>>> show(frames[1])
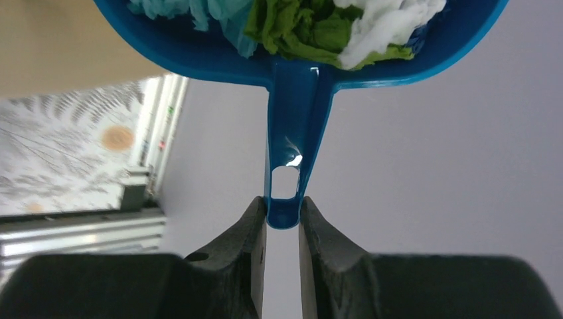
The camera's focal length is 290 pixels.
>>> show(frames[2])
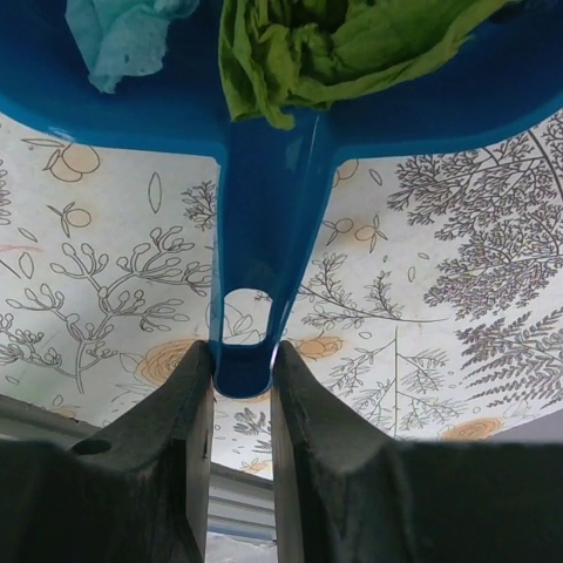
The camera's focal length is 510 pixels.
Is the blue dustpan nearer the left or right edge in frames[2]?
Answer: Right
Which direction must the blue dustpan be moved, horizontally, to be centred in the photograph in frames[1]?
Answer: Right
